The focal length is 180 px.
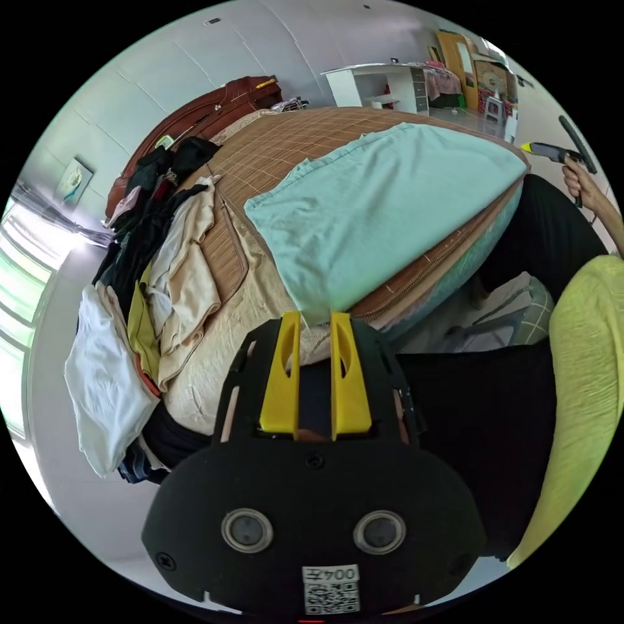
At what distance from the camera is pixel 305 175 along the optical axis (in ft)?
1.517

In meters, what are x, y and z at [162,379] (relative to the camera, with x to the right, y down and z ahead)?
(-0.365, 0.147, 0.334)

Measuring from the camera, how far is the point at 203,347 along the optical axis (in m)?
0.339

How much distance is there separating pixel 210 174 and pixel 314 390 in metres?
1.460

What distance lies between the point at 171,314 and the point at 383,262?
58.4 cm

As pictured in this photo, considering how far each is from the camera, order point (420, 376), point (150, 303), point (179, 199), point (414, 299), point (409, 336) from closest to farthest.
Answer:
point (420, 376) → point (414, 299) → point (150, 303) → point (179, 199) → point (409, 336)

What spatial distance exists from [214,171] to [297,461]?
1.563 meters

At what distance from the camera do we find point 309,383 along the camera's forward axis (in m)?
0.294

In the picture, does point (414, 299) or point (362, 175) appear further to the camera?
point (362, 175)

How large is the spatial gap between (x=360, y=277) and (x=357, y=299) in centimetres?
3.2

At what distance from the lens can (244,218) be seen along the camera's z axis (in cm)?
51.2

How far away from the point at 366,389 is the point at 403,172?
49.6cm

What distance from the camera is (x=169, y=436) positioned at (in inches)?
12.57

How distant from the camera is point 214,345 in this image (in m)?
0.316

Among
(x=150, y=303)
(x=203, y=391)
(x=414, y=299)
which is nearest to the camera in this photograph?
(x=414, y=299)

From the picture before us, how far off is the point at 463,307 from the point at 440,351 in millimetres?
321

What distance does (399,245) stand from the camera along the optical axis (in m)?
0.256

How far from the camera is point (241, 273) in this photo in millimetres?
406

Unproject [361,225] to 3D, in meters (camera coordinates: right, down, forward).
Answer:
(0.081, -0.159, 0.287)

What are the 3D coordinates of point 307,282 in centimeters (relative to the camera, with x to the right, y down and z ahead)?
(-1.0, -5.5, 27.6)

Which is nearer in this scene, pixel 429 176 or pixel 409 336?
pixel 429 176

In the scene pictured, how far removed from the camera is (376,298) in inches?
10.22

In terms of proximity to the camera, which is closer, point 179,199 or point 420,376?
point 420,376
